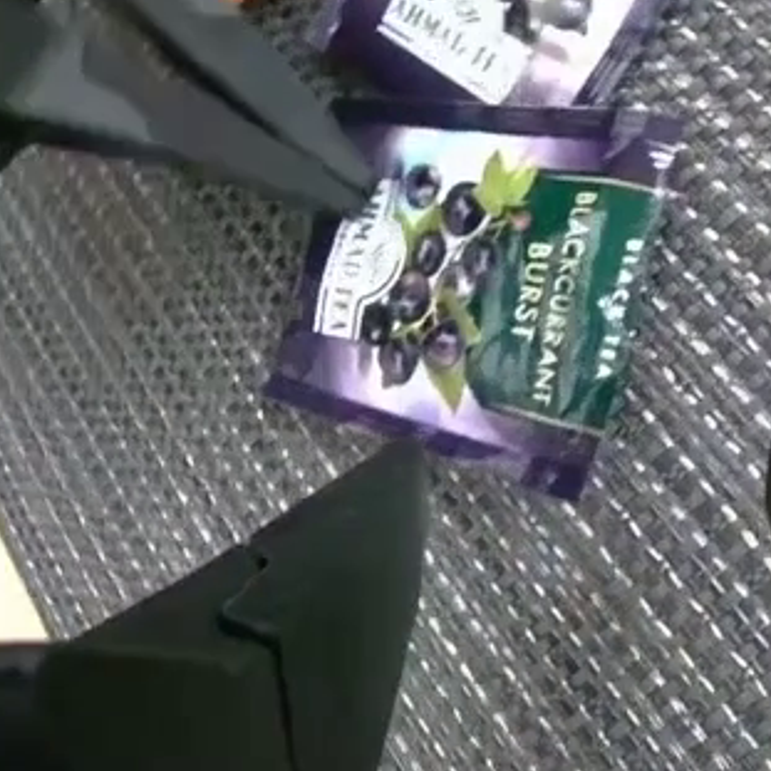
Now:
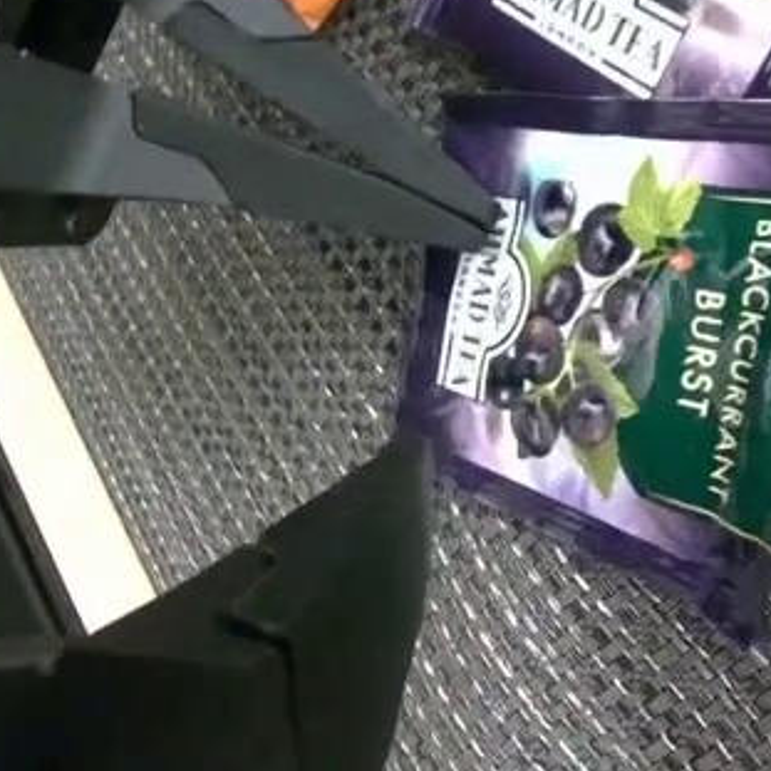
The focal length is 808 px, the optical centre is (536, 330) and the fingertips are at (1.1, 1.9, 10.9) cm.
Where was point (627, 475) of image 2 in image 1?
[471, 391]
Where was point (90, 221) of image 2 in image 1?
[2, 154]
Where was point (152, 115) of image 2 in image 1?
[100, 58]
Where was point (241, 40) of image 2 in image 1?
[189, 14]
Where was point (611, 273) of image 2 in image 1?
[468, 234]
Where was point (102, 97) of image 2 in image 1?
[58, 36]
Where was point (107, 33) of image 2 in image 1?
out of view
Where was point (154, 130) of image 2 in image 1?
[99, 71]
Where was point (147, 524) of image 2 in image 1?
[6, 485]
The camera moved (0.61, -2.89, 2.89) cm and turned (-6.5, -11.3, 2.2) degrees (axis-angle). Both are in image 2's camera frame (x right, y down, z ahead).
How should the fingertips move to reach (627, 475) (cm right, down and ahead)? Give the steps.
Same point in image 1: (471, 391)
Lens distortion: small
Without the rotation = (471, 391) rotated by (6.5, 11.3, -2.2) degrees = (632, 298)
Shift in y = 298 - 475 = -177 px
Pixels from centre = 298 - 330 = -32 px
Depth = (focal length × move down - pixels from centre × move ahead) / shift = (808 × (-2.89) - (-32) × 2.89) / (-177) = (-2335.12 - (-92.48)) / (-177) = -2242.64 / (-177) = 12.7 cm
Right of the camera = (x - centre x) × depth / focal length = (627 - 536) × 12.7 / 808 = 1.4 cm
Down from the camera = (y - centre y) × depth / focal length = (475 - 330) × 12.7 / 808 = 2.3 cm
From the fingertips = (right, down, depth) - fingertips = (1.4, 2.3, 12.7) - (1.1, 1.9, 10.9) = (0.3, 0.4, 1.8) cm
If I closed now, would that point be between the fingertips? no
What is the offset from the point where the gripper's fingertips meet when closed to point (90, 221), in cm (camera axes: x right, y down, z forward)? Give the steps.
Same point in image 1: (2, 154)
Lens distortion: small
Without the rotation = (2, 154) rotated by (6.5, 11.3, -2.2) degrees = (188, 95)
Shift in y = 95 - 221 = -126 px
Pixels from centre = 95 - 330 = -235 px
Depth = (focal length × move down - pixels from centre × move ahead) / shift = (808 × (-2.89) - (-235) × 2.89) / (-126) = (-2335.12 - (-679.15)) / (-126) = -1655.97 / (-126) = 13.1 cm
Right of the camera = (x - centre x) × depth / focal length = (90 - 536) × 13.1 / 808 = -7.2 cm
Down from the camera = (y - centre y) × depth / focal length = (221 - 330) × 13.1 / 808 = -1.8 cm
From the fingertips = (right, down, depth) - fingertips = (-7.2, -1.8, 13.1) - (1.1, 1.9, 10.9) = (-8.3, -3.7, 2.2) cm
If I closed now, would that point be between the fingertips? no
